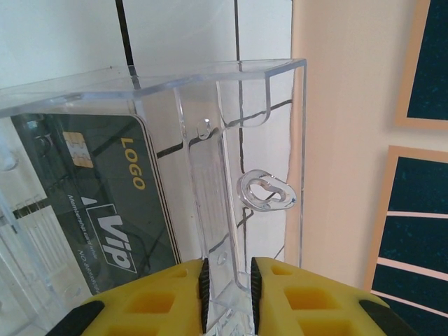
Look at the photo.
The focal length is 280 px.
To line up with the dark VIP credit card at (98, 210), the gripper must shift left.
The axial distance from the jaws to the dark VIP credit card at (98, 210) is 6 millimetres.
